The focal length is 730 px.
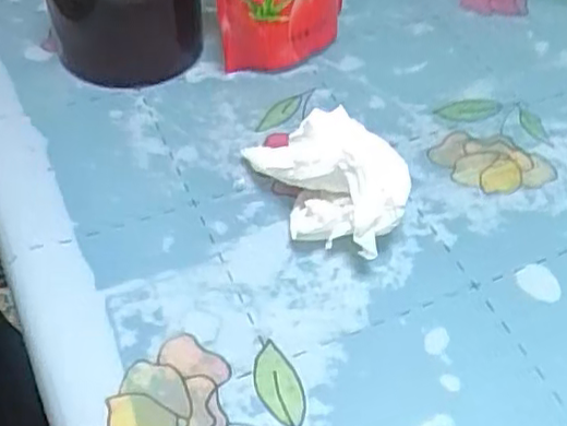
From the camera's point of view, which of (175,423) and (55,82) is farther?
(55,82)

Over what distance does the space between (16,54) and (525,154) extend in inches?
11.59

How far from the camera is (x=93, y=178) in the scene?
0.36 meters

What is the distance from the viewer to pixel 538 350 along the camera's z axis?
0.30m

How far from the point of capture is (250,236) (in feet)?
1.11

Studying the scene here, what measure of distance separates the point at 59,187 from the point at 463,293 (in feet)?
0.66

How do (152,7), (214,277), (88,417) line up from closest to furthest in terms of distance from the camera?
(88,417)
(214,277)
(152,7)

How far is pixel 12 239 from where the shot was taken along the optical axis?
33.4 cm

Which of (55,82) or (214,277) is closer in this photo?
(214,277)

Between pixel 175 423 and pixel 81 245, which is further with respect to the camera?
pixel 81 245

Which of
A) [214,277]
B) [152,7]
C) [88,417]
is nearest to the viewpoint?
[88,417]

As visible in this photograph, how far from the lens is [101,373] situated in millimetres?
289

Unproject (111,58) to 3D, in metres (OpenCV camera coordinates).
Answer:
(-0.106, -0.095, 0.456)

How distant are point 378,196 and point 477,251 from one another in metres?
0.06

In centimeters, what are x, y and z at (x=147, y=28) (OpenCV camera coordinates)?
(-7.5, -10.2, 41.0)

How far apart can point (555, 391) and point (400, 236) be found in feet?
0.31

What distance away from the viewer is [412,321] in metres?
0.31

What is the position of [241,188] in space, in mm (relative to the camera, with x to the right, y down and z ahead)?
(-20, -12, 358)

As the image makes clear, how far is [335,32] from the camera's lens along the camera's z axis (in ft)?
1.45

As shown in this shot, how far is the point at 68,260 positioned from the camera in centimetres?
32.8

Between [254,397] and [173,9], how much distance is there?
0.21 m

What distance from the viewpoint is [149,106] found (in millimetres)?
397

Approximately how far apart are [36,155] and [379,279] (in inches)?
7.18
